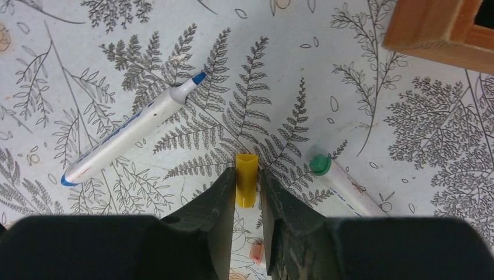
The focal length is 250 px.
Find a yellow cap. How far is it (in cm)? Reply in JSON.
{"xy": [247, 160], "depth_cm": 13.5}
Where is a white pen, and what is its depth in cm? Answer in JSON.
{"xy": [143, 122], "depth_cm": 13.6}
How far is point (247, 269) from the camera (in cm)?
17.6
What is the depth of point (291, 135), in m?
0.143
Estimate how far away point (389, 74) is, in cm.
13.0
